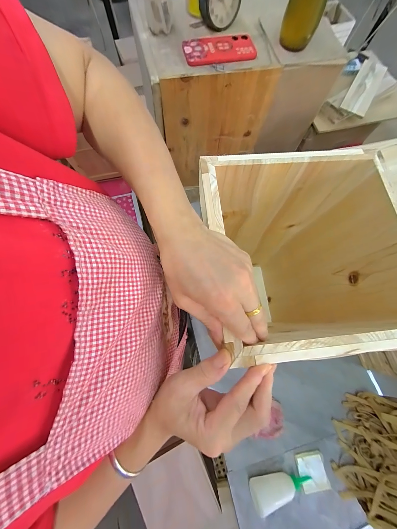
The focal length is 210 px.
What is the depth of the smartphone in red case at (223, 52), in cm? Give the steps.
Endpoints: (183, 53), (254, 45)
Real size ~ 16.5 cm
Size in the image = sqrt((254 - 183)**2 + (53 - 45)**2) = 71 px
Distance from the camera = focal length * real size / size in the image = 210 * 16.5 / 71 = 48.8 cm
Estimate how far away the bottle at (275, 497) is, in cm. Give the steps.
Endpoints: (249, 479), (311, 479)
Real size ~ 15.0 cm
Size in the image = 311 - 249 = 62 px
Distance from the camera = focal length * real size / size in the image = 210 * 15.0 / 62 = 50.8 cm
